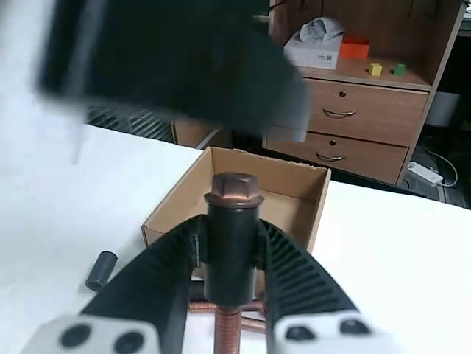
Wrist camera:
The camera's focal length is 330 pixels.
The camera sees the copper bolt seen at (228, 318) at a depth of 5 in.
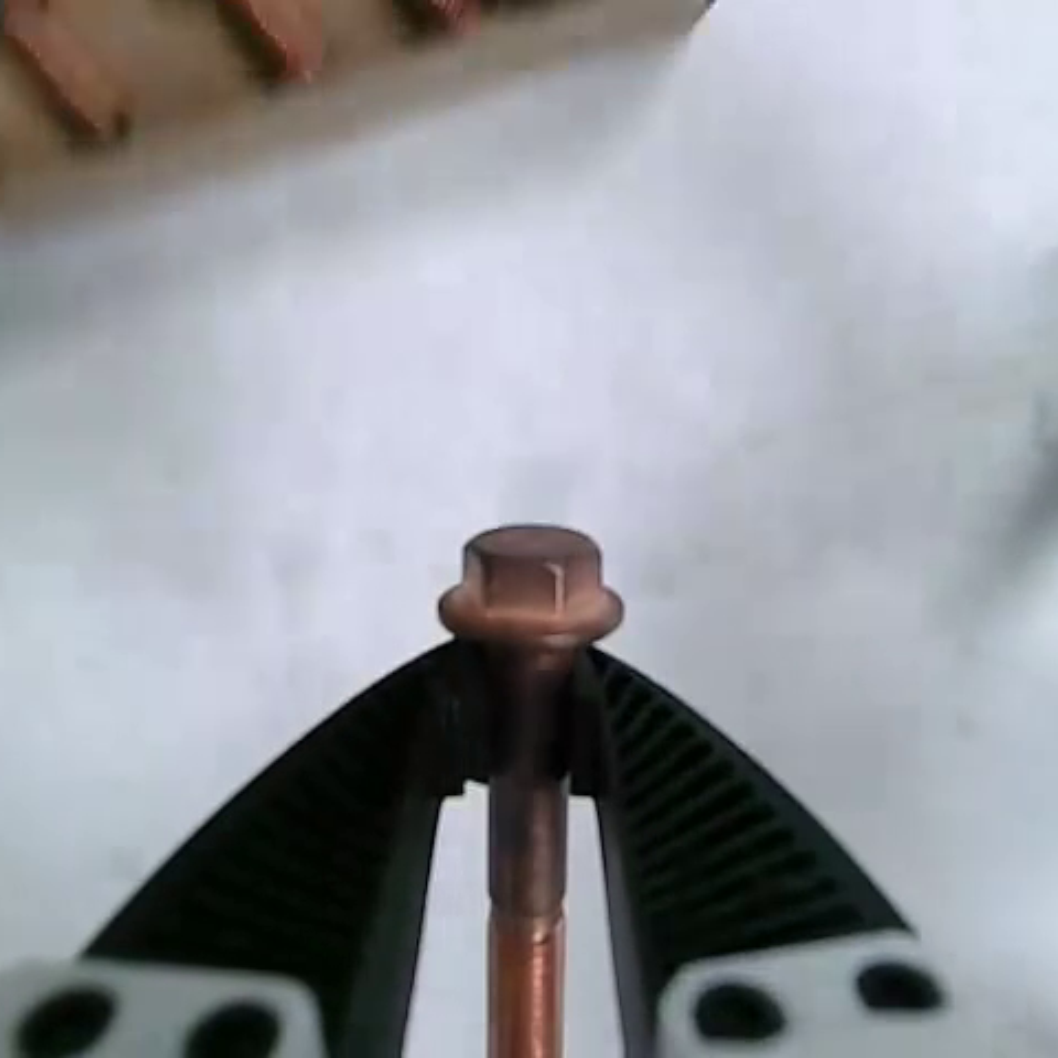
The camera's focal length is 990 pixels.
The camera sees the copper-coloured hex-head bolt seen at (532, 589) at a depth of 5 in.
